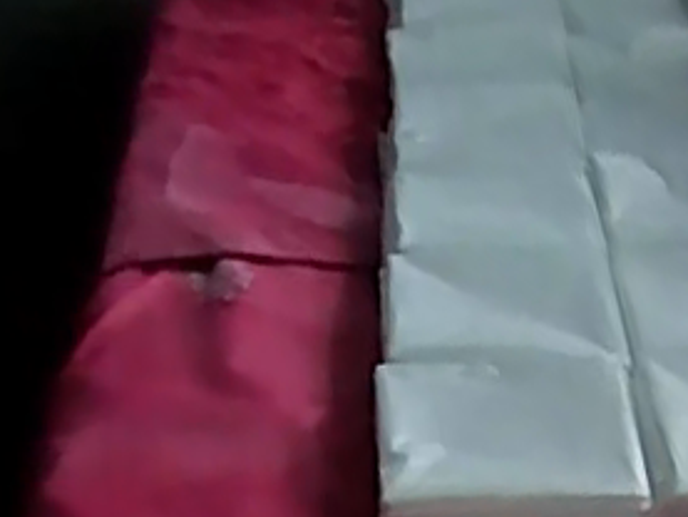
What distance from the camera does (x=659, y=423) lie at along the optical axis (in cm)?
46.9

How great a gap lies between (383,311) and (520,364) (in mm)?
64

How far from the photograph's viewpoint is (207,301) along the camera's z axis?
0.577 m

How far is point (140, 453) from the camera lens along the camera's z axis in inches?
19.94

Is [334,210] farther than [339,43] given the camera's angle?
No

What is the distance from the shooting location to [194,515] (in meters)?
0.483

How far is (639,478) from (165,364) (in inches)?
7.34

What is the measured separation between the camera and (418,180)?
0.602 metres

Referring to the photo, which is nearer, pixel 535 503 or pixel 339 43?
pixel 535 503

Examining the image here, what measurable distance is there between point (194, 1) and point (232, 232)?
244mm

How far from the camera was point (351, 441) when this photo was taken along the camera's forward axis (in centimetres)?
49.8

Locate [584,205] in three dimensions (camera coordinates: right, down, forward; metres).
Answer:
(0.099, -0.022, 0.581)

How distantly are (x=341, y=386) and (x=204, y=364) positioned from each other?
0.053 metres

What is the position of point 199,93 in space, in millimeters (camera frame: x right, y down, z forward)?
(-73, -84, 738)

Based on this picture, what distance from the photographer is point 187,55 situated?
2.485 ft

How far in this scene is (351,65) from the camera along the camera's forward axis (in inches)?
29.72

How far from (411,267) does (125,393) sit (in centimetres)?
11.6

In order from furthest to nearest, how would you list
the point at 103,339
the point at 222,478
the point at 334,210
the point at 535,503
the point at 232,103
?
the point at 232,103, the point at 334,210, the point at 103,339, the point at 222,478, the point at 535,503

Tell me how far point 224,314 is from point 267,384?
5.0cm

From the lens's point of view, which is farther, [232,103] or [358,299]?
[232,103]

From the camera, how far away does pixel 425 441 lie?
1.541 ft

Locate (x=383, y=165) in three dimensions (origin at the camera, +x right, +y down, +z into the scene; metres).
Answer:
(0.018, -0.042, 0.638)

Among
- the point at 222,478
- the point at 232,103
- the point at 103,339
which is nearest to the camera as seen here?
the point at 222,478
